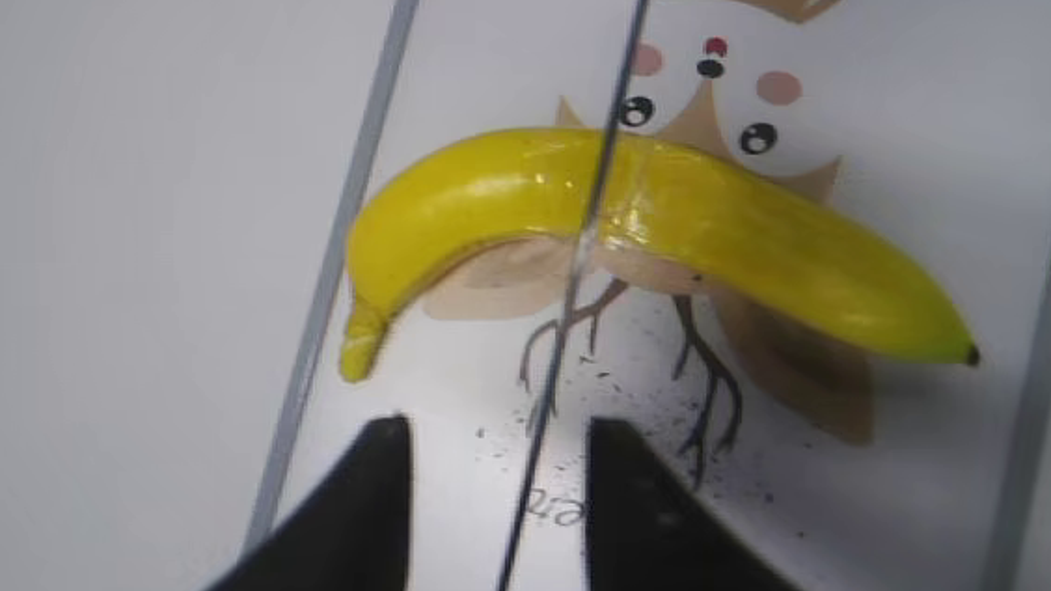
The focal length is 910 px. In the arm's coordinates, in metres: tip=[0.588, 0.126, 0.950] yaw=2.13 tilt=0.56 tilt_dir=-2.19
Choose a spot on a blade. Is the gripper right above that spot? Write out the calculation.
Blade: pixel (543, 409)
Where the gripper would land: (617, 432)
Offset right in the picture ≈ -0.023 m
Offset up in the picture ≈ 0.007 m
Picture right, in the arm's axes = (cos(yaw), sin(yaw)) = (cos(2.13), sin(2.13)) = (-0.531, 0.848)
Picture up, in the arm's axes = (-sin(yaw), cos(yaw)) = (-0.848, -0.531)
Move = offset right × picture right + offset up × picture up = -0.023 × (-0.531, 0.848) + 0.007 × (-0.848, -0.531) = (0.006, -0.023) m
Goal = tip + move = (0.588, 0.126) + (0.006, -0.023) = (0.594, 0.103) m
Distance to move = √(0.006² + (-0.023)²) = 0.024 m
Lined up (within 0.02 m)? 0.024 ≥ 0.02, so no
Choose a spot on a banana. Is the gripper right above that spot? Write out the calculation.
Banana: pixel (681, 204)
Where the gripper would land: (617, 432)
Offset right in the picture ≈ 0.022 m
Offset up in the picture ≈ 0.065 m
Picture right, in the arm's axes = (cos(yaw), sin(yaw)) = (cos(2.13), sin(2.13)) = (-0.531, 0.848)
Picture up, in the arm's axes = (-sin(yaw), cos(yaw)) = (-0.848, -0.531)
Move = offset right × picture right + offset up × picture up = 0.022 × (-0.531, 0.848) + 0.065 × (-0.848, -0.531) = (-0.067, -0.016) m
Goal = tip + move = (0.588, 0.126) + (-0.067, -0.016) = (0.521, 0.110) m
Distance to move = √((-0.067)² + (-0.016)²) = 0.069 m
Lined up (within 0.02 m)? 0.069 ≥ 0.02, so no
